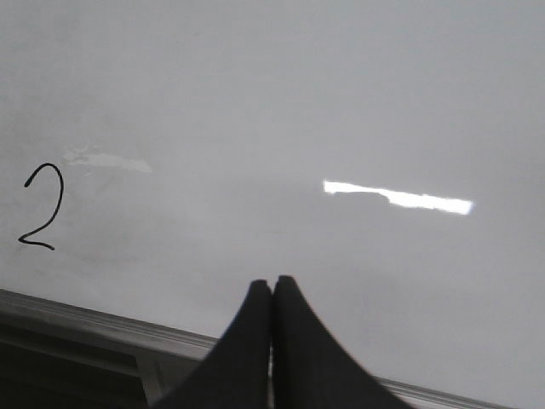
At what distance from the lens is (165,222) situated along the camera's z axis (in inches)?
13.08

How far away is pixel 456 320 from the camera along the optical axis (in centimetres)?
29.0

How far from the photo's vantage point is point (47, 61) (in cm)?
35.4

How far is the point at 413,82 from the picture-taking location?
0.951 feet

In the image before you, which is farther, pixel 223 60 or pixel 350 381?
pixel 223 60

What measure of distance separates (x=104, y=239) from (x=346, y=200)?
199mm

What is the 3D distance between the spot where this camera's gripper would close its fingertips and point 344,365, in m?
0.04

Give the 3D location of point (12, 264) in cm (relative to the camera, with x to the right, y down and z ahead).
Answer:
(-22.7, 5.9, 36.2)

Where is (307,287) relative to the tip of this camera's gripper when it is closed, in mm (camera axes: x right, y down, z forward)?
(23, 37, 193)

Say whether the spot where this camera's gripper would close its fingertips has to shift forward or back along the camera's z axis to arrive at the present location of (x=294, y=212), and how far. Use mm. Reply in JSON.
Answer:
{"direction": "forward", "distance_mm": 193}

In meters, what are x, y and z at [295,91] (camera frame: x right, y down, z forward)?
(0.014, -0.077, 0.308)

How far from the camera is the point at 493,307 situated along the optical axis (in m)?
0.28

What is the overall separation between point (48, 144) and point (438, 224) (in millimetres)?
317

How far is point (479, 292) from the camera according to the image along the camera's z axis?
286 millimetres

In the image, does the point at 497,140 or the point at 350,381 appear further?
the point at 497,140

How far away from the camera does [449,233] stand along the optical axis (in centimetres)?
28.9

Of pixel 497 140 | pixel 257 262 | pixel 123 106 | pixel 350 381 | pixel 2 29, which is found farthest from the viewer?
pixel 2 29

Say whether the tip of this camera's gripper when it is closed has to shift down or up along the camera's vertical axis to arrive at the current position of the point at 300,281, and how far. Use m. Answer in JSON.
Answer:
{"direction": "down", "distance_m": 0.032}

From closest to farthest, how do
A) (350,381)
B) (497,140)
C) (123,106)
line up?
1. (350,381)
2. (497,140)
3. (123,106)

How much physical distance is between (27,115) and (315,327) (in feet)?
1.19

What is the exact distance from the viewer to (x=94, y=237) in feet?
1.13

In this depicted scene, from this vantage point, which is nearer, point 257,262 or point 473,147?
point 473,147

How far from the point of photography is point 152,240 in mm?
335

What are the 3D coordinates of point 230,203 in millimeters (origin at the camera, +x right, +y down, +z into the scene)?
(-35, 6, 320)

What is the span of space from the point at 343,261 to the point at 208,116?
0.493ft

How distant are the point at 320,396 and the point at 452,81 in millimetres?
271

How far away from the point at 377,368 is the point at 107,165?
0.857 ft
